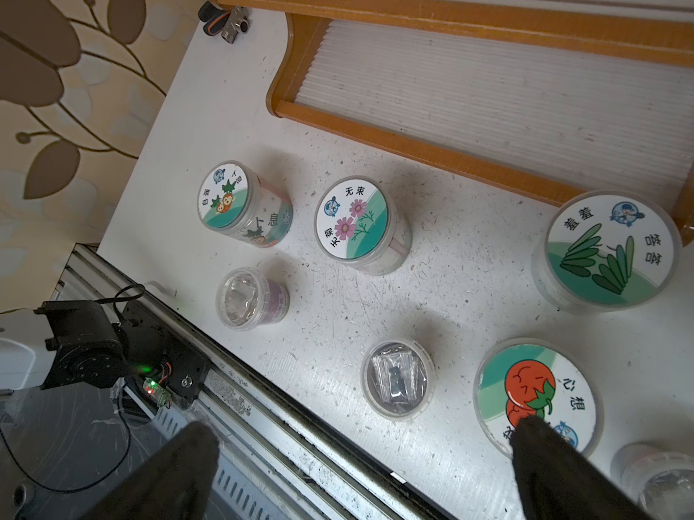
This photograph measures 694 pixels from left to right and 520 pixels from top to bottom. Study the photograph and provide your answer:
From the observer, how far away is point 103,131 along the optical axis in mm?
611

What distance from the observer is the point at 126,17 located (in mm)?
579

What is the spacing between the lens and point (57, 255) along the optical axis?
24.75 inches

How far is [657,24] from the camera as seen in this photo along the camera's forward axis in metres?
0.176

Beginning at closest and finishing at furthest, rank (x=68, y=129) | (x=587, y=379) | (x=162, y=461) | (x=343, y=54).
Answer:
(x=162, y=461) → (x=587, y=379) → (x=343, y=54) → (x=68, y=129)

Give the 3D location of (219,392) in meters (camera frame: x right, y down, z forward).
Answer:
(-0.173, 0.169, 0.445)

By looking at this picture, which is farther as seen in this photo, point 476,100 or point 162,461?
point 476,100

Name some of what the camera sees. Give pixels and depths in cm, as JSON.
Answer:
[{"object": "leaf-lidded jar", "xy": [611, 245], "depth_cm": 22.5}, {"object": "tomato-lidded jar", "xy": [536, 395], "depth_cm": 22.5}, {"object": "flower-lidded jar", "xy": [352, 220], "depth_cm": 31.2}]

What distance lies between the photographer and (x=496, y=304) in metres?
0.325

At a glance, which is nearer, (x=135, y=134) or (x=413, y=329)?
(x=413, y=329)

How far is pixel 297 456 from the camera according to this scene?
1.249 feet

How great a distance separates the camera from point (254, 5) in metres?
0.327

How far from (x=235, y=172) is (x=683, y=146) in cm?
45.6

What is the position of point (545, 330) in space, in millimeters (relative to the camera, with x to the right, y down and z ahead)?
(191, 63, 303)

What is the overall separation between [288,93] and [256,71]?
4.05 inches

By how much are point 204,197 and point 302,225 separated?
12.5cm

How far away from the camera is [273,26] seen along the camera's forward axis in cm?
54.1

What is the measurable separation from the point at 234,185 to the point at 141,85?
430mm
